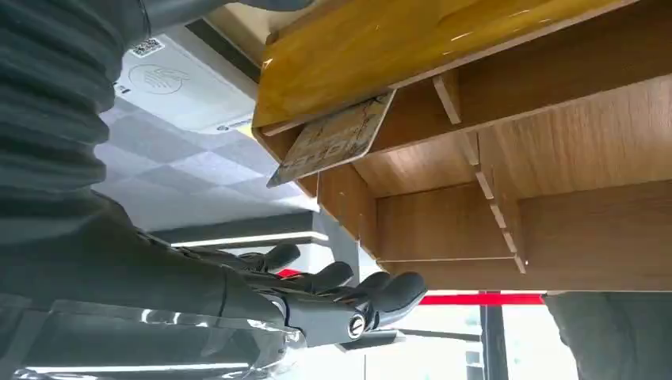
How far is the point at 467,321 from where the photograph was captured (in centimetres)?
310.1

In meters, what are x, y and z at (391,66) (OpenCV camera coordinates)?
(0.023, -0.052, 0.140)

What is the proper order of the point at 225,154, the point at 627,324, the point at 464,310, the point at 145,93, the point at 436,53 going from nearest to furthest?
the point at 436,53 → the point at 145,93 → the point at 627,324 → the point at 225,154 → the point at 464,310

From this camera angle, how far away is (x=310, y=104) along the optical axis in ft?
0.54

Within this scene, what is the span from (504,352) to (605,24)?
3237mm

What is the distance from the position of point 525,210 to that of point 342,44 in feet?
0.53

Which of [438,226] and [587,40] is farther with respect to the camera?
[438,226]

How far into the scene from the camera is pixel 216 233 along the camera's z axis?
12.094ft

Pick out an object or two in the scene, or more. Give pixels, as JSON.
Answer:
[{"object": "card", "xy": [333, 138]}]

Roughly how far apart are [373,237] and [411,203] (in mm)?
38

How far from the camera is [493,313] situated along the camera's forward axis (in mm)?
2902

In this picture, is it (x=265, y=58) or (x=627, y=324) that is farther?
(x=627, y=324)

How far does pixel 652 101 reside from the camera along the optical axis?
16.2 cm

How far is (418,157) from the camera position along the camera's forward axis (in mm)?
228

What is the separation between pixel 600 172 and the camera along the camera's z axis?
0.656ft

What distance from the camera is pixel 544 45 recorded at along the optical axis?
0.458 ft

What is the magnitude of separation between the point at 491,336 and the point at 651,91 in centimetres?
318.9

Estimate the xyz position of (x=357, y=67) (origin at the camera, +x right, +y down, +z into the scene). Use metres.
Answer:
(0.009, -0.055, 0.152)
